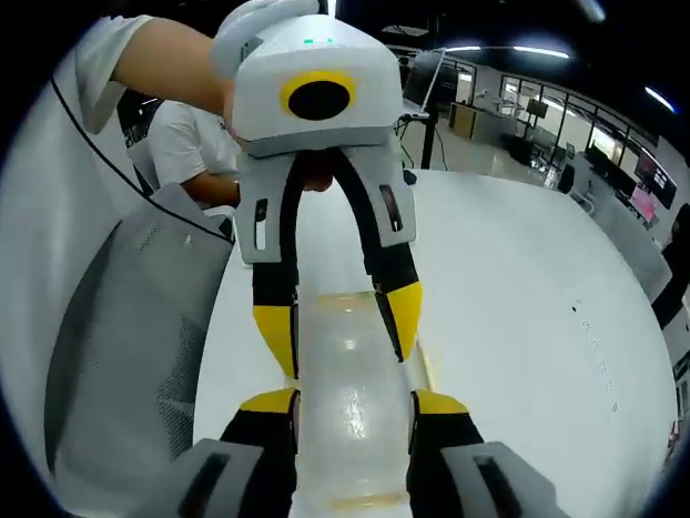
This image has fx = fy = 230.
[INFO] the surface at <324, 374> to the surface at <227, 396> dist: 117 mm
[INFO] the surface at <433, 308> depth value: 283 mm
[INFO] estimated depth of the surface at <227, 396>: 206 mm
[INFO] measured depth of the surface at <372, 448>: 169 mm
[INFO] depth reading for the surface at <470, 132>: 3415 mm
